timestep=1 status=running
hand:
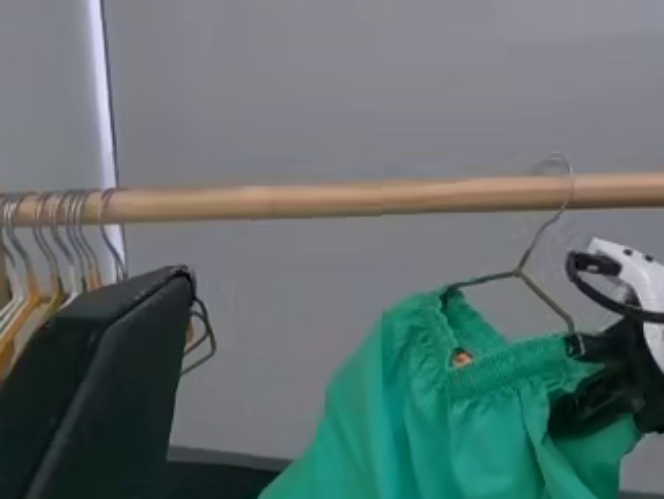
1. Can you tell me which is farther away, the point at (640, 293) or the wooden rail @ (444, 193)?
The wooden rail @ (444, 193).
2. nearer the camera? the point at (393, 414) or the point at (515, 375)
The point at (515, 375).
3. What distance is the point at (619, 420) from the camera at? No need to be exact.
461 millimeters.
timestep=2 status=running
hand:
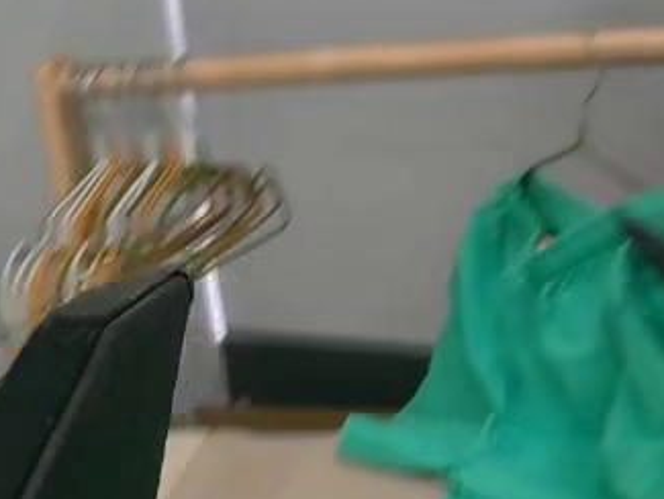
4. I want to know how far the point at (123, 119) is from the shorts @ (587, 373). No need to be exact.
422 millimeters.
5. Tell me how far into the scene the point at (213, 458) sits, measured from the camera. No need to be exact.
637 millimeters.
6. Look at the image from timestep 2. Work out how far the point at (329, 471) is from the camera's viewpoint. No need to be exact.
604 millimeters.
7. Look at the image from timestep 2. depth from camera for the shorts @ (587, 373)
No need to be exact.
554 millimeters.
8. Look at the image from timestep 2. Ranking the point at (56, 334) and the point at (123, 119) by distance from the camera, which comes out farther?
The point at (123, 119).
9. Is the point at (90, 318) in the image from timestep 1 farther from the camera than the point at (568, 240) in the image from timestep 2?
No.
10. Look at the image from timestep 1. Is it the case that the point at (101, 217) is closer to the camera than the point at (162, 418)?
No.
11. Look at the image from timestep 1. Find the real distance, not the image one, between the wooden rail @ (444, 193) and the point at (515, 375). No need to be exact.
138 millimeters.
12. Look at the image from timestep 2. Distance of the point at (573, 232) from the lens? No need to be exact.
567 millimeters.
